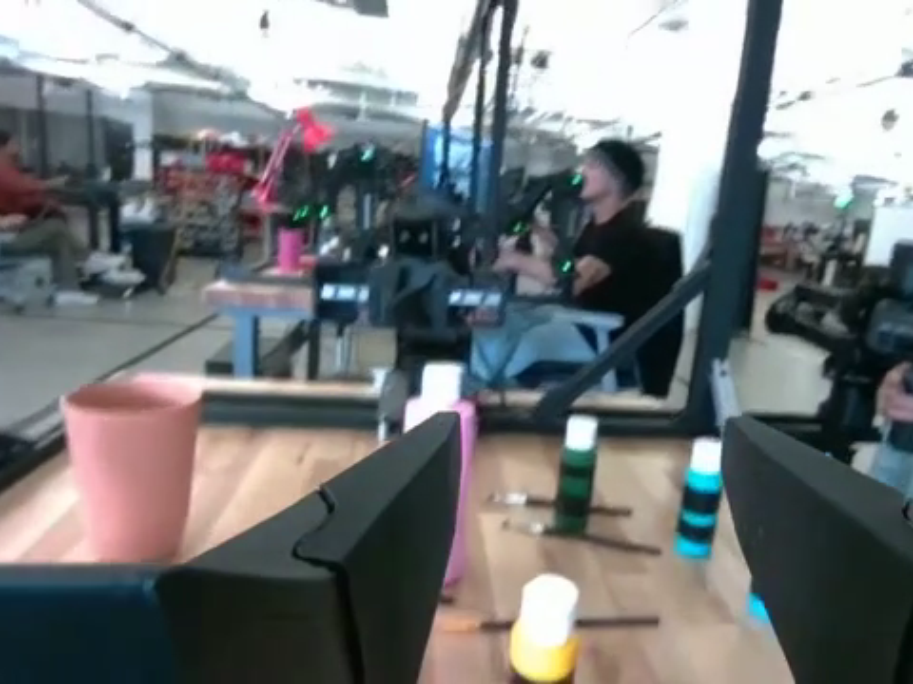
* **end effector approach offset of the orange cup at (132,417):** 27 centimeters
* **axial distance tip to the tall pink bottle at (436,398):** 30 centimeters
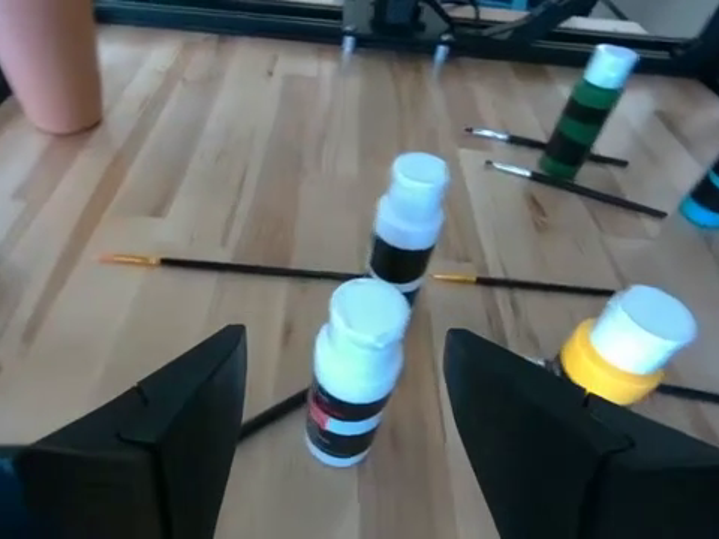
* **end effector approach offset of the white cap at (643,328):** 5 centimeters
* **axial distance tip to the small white-capped paint bottle at (357,354):** 5 centimeters
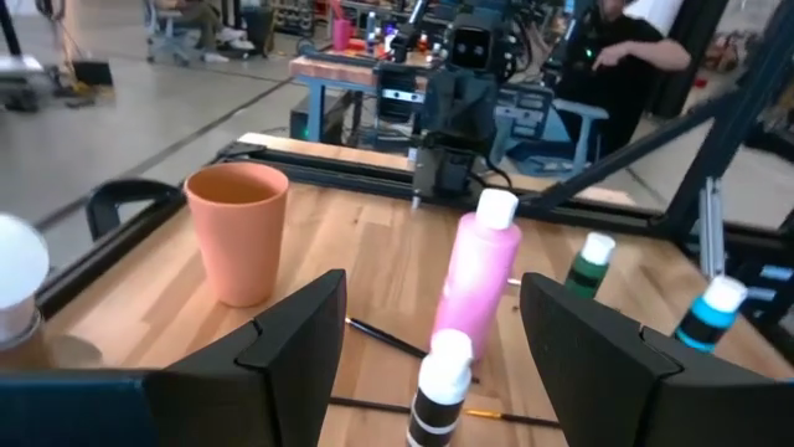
* **end effector approach offset of the white cap at (498,204):** 19 centimeters
* **axial distance tip to the tiny bottle at (591,261):** 27 centimeters
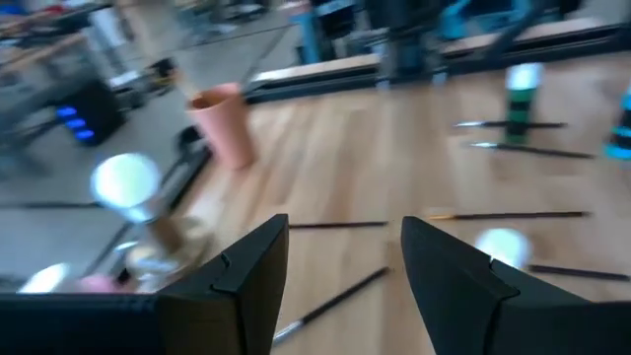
* **end effector approach offset of the orange cup:** 37 centimeters
